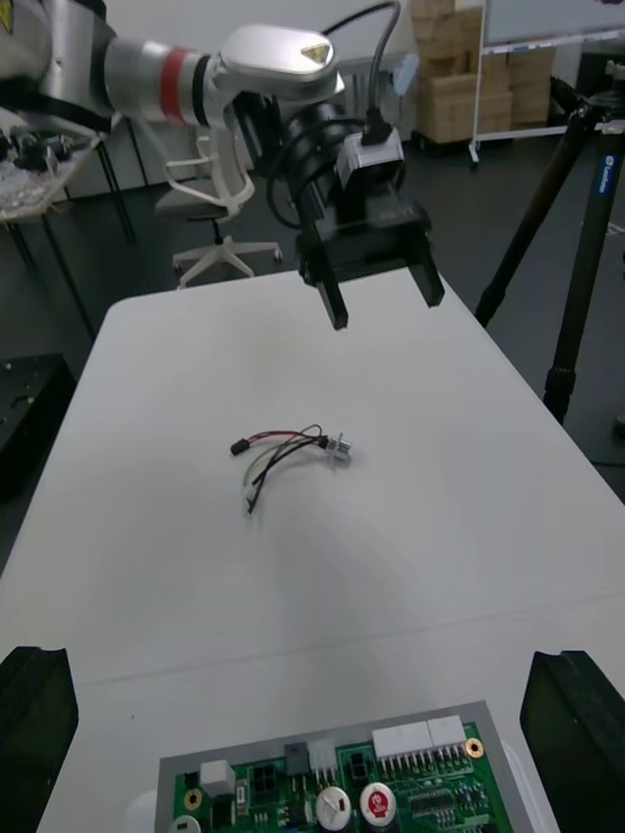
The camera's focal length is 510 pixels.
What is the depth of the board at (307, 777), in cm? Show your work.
True size: about 17.1 cm
Edges: (176, 777), (494, 777)
Apparent size = 494 - 176 = 318 px
Depth = focal length * true size / apparent size = 510 * 17.1 / 318 = 27.4 cm
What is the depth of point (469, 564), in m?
0.54
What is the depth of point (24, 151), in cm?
243.3
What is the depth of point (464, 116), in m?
4.04
